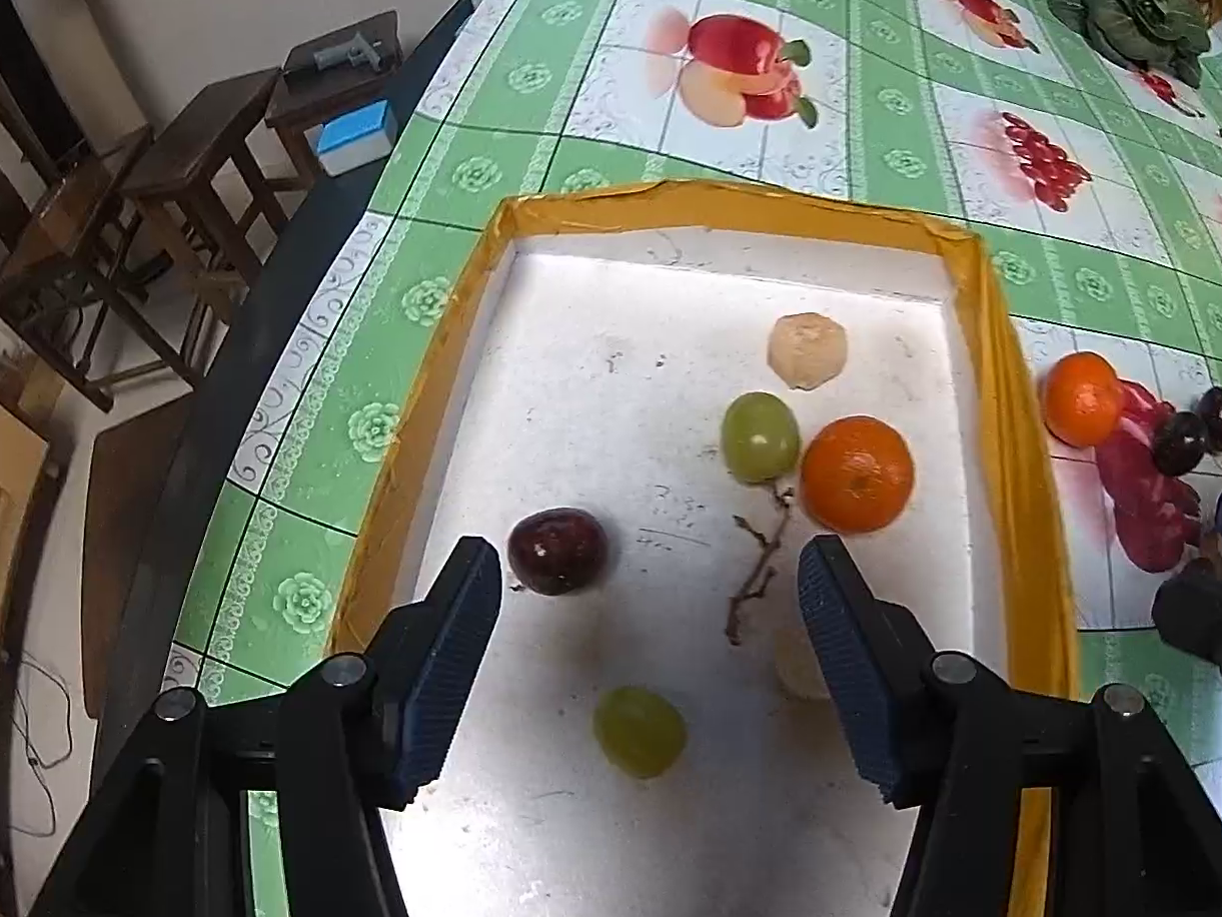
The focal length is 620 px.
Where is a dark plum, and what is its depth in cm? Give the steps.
Location: (556, 551)
Endpoints: (548, 509), (570, 594)
Apparent span = sqrt((570 - 548)**2 + (594 - 509)**2) = 88 px
True span ~ 2.5 cm
Depth = focal length * true span / apparent span = 620 * 2.5 / 88 = 17.6 cm
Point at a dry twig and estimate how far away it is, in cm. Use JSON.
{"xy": [760, 574], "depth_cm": 18.4}
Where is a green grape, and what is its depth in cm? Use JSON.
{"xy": [640, 731], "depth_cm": 14.4}
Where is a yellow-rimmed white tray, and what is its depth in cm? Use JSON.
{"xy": [469, 333], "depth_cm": 21.0}
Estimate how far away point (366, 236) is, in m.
0.243
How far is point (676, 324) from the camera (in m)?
0.232
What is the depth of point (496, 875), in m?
0.134
